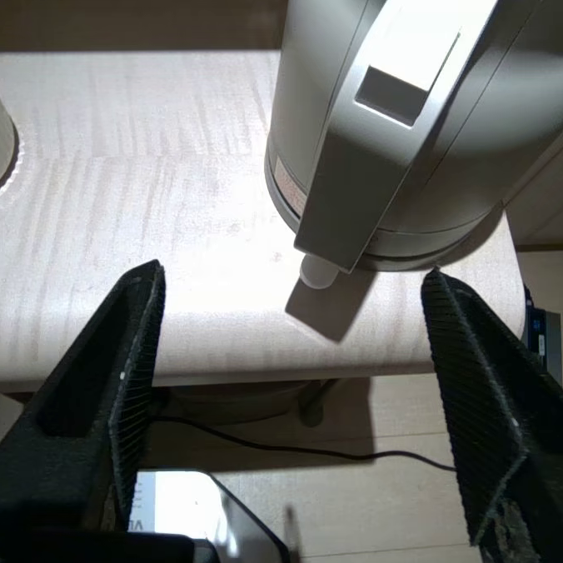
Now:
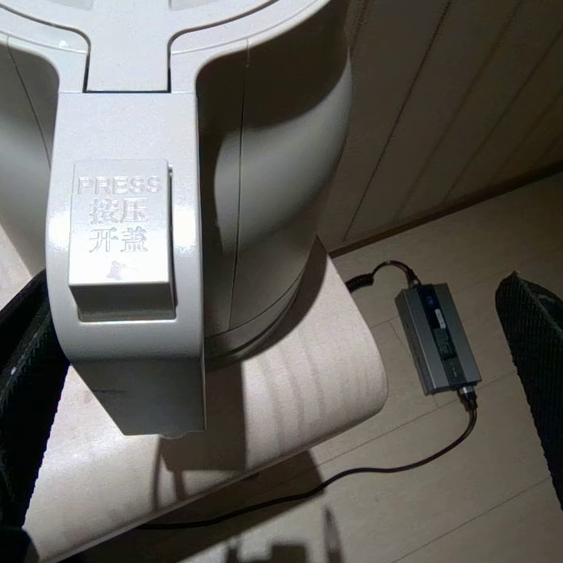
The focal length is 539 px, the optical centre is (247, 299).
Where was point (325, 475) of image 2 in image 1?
[379, 447]
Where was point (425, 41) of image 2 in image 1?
out of view
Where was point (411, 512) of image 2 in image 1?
[447, 512]
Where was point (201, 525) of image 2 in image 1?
[256, 447]
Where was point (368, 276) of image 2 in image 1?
hidden
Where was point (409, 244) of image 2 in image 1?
[535, 265]
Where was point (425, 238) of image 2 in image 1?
[554, 265]
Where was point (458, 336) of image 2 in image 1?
[554, 367]
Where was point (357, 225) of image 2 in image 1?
hidden
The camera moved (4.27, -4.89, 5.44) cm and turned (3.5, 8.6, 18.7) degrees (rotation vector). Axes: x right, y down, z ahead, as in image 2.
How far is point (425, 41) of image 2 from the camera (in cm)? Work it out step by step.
In image 1: out of view, so can't triangulate
Depth ≈ 67.7 cm
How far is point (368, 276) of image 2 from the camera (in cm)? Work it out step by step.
In image 1: hidden, so can't triangulate
Depth ≈ 117.9 cm
